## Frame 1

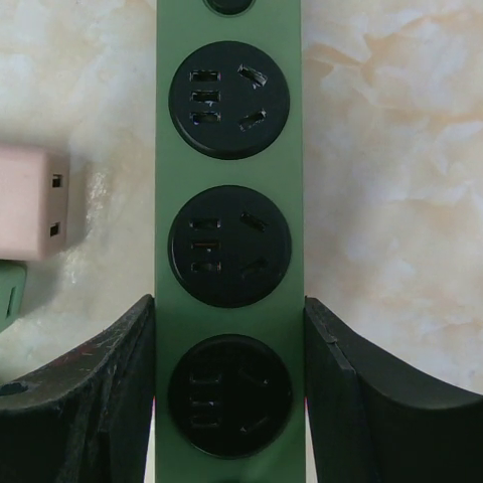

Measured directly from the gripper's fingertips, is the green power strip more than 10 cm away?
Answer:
no
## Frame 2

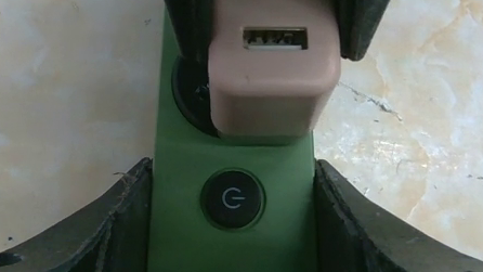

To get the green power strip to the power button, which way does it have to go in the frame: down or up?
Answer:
up
